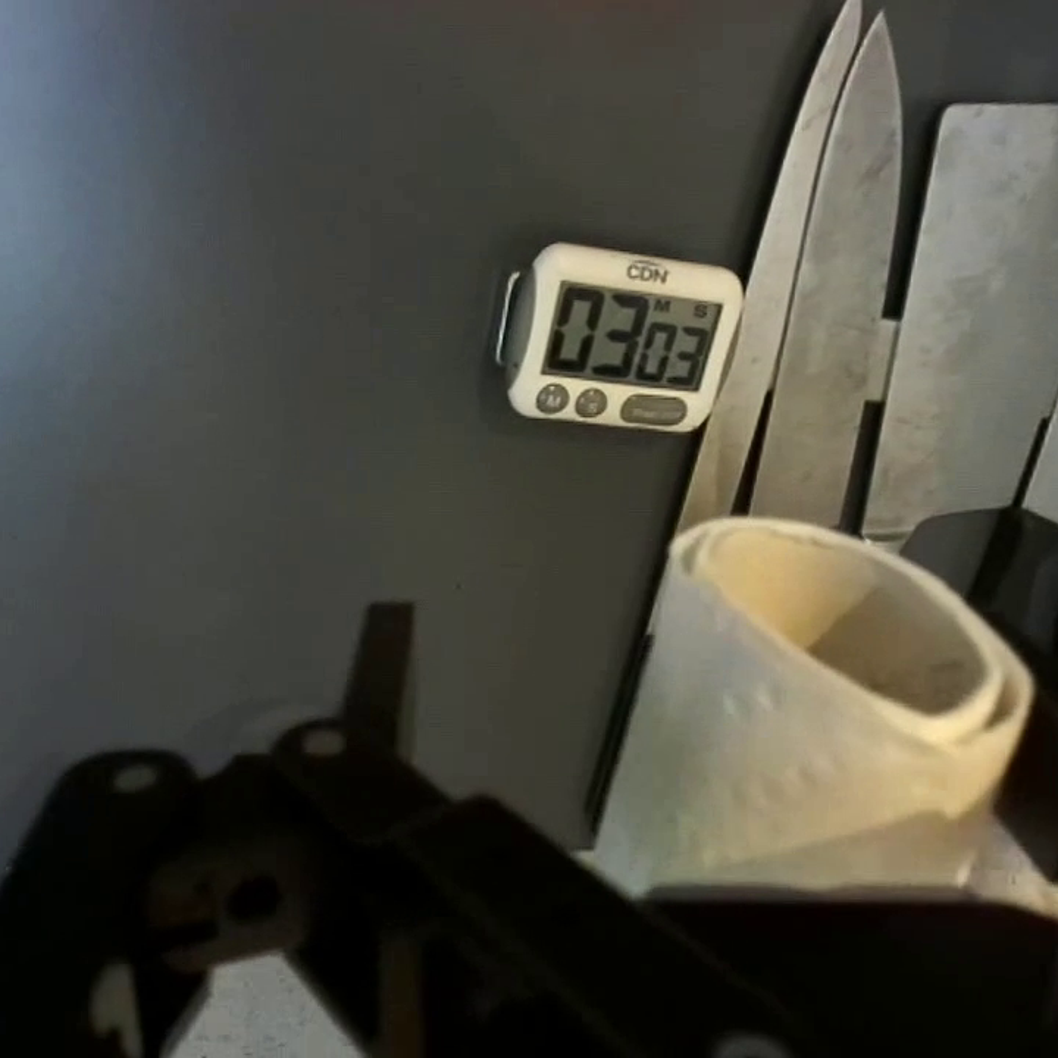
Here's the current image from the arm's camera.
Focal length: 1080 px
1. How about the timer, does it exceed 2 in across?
yes
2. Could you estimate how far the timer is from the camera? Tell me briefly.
Roughly 15.1 in from the viewpoint.
